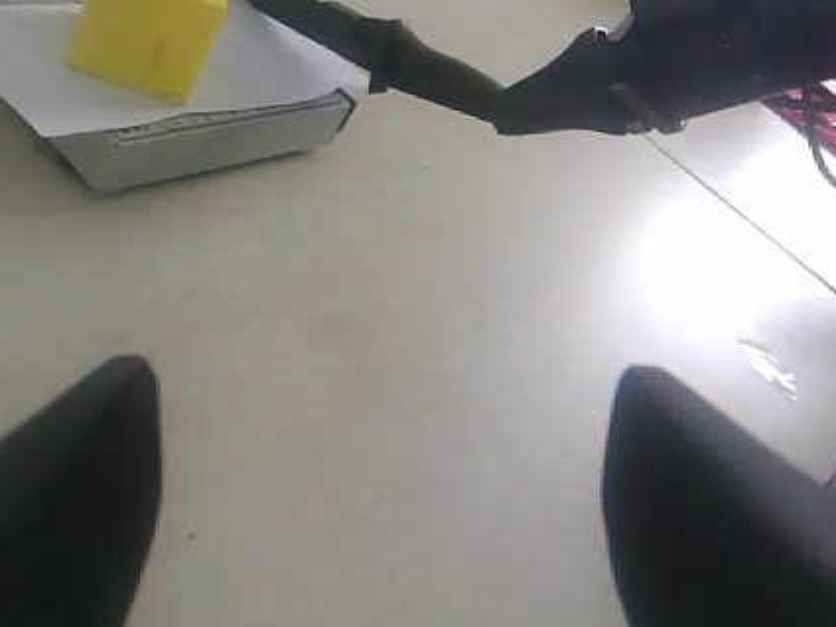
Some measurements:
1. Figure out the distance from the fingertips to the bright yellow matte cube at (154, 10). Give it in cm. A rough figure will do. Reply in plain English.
37 cm from the fingertips.
